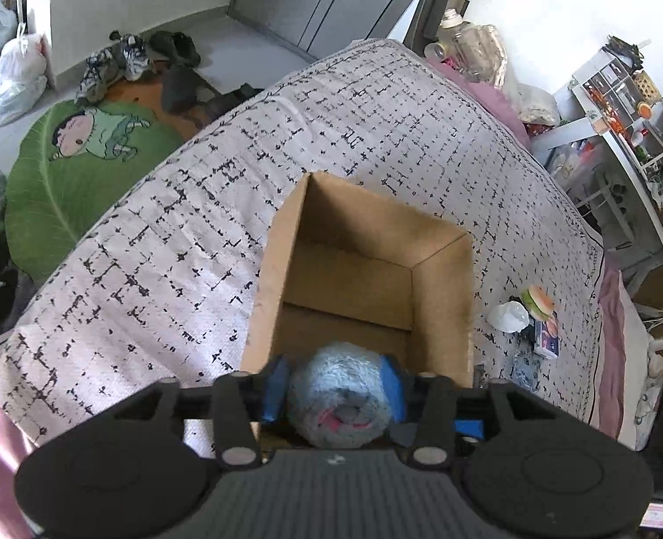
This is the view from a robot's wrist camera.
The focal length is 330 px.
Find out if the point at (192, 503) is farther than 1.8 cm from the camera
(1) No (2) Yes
2
